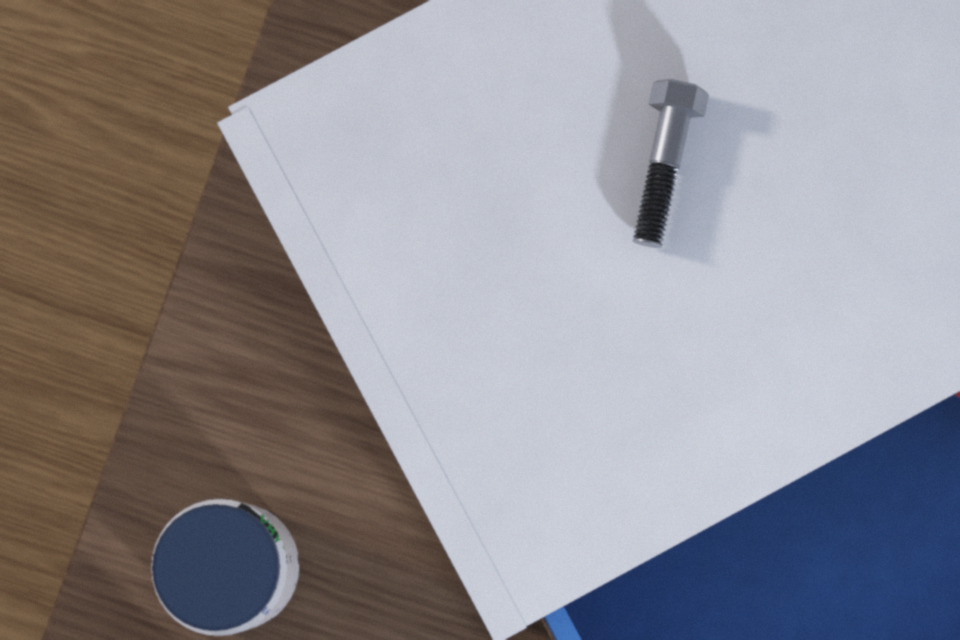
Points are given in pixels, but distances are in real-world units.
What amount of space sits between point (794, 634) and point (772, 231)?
18.7cm

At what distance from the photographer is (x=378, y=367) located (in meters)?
0.89

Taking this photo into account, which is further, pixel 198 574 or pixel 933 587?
pixel 198 574

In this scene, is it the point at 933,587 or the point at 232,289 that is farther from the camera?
the point at 232,289

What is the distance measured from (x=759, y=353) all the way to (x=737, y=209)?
0.06 m

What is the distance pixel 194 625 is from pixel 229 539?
1.85 inches

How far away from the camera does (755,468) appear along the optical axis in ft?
2.91

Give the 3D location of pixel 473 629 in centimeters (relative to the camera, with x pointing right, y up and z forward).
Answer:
(-0.4, -17.2, 132.3)

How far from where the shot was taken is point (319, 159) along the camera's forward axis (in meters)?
0.90

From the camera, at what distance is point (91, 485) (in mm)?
2132

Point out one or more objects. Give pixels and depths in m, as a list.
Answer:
- jar [224, 567]: 1.216 m

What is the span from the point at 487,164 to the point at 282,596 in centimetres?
42.1

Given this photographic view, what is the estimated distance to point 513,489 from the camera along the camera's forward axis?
0.89 meters

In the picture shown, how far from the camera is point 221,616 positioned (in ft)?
3.98

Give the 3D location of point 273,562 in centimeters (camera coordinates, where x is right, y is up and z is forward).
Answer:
(-10.5, -12.4, 121.6)

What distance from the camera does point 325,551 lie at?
4.354 feet

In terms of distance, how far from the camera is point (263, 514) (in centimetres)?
124.6

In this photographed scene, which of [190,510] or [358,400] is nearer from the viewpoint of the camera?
[190,510]
